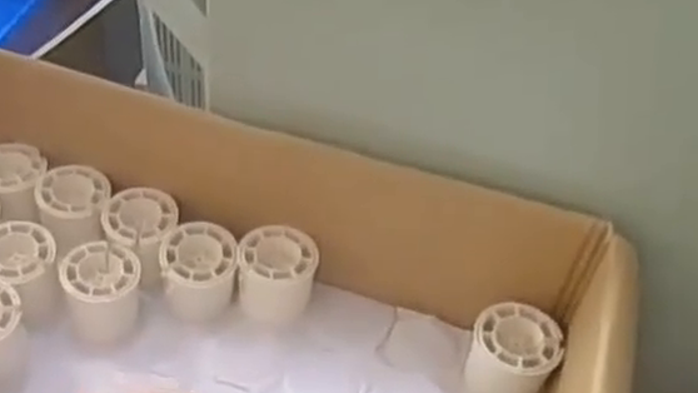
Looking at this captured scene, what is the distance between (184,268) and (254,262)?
0.160ft

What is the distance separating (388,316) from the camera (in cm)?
64.6

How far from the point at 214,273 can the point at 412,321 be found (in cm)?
14.6

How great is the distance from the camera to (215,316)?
0.63 m

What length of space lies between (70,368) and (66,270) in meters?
0.07

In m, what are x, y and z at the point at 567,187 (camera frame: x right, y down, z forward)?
(0.145, -0.005, 0.643)

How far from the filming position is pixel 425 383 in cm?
61.0

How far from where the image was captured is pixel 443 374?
61.8 cm

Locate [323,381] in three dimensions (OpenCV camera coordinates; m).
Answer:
(-0.018, 0.126, 0.604)

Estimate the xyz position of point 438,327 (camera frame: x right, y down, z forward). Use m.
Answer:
(0.061, 0.093, 0.641)

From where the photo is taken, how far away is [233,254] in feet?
2.02

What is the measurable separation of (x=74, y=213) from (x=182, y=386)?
14.8 centimetres

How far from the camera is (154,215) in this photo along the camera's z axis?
0.63 metres

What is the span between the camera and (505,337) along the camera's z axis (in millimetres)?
595

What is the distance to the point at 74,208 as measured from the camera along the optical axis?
0.62 metres

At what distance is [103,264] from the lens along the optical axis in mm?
600
